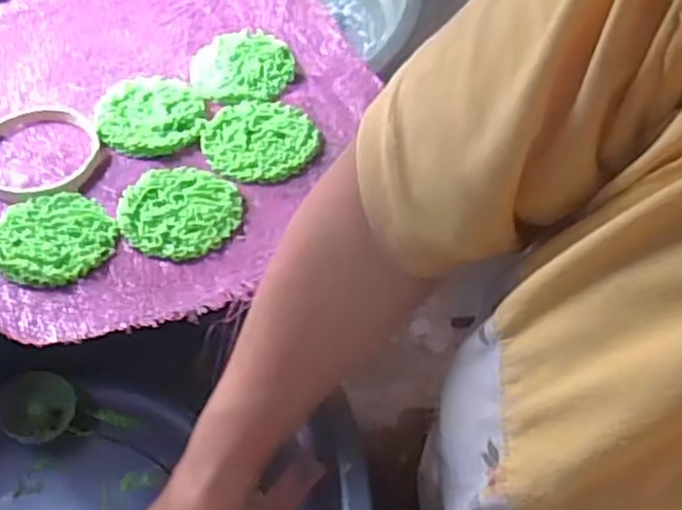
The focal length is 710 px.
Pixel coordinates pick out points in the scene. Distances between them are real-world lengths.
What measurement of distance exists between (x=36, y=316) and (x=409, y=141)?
0.23 meters

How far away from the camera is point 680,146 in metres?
0.23

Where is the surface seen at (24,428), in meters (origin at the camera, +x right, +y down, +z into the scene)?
(-0.254, 0.138, 0.525)

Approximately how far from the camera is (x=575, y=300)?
0.866 feet

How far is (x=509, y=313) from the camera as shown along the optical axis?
290mm

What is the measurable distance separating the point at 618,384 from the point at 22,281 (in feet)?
1.04

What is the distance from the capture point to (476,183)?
0.28m

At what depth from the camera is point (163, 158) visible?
0.49m

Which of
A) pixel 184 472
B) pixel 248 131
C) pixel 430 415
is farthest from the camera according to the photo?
pixel 430 415

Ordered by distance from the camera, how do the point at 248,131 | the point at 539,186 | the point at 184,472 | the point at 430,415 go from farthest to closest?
the point at 430,415, the point at 248,131, the point at 184,472, the point at 539,186

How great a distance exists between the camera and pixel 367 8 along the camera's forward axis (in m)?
0.74

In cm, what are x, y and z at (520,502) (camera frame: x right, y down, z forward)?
(6.6, 9.5, 27.4)

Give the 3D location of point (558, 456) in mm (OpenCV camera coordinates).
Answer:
(74, 72, 259)

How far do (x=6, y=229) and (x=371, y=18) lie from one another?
44.0 cm

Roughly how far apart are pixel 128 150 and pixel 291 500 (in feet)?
0.86

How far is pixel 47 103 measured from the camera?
20.41 inches

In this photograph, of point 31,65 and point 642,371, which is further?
point 31,65

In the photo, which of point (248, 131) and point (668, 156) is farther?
point (248, 131)

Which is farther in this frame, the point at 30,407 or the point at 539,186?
the point at 30,407

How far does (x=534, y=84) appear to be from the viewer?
25.4cm

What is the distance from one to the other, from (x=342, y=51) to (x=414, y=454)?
310 millimetres

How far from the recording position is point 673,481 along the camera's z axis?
0.796ft

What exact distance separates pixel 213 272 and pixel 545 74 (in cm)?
22.9
